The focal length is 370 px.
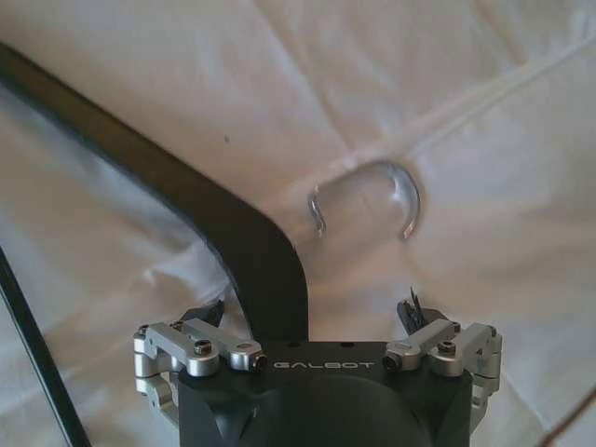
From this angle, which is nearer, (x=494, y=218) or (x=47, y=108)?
(x=47, y=108)

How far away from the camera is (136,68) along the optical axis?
0.666ft

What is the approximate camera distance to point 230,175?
216mm

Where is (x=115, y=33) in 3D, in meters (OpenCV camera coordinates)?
(-0.099, -0.107, 0.200)

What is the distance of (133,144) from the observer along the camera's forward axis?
0.198 m

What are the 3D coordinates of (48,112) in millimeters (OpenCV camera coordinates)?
(-132, -61, 194)

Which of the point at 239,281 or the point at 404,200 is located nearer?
the point at 239,281

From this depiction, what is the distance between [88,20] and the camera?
0.198 meters

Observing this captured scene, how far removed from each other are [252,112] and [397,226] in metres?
0.114

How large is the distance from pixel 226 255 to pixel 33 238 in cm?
9.8

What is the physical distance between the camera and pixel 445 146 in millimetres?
244

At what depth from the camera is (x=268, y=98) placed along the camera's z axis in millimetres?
221

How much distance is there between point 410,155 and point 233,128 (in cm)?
11.5

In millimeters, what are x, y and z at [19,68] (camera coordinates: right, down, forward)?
(-150, -86, 197)

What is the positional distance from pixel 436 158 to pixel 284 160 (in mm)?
103

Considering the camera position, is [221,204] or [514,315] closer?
[221,204]

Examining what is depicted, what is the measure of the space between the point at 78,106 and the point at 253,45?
0.347 feet

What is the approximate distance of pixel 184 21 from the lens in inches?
8.25

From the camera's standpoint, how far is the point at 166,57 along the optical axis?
0.207m

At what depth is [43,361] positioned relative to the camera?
0.177 m

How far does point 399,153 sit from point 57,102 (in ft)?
0.665
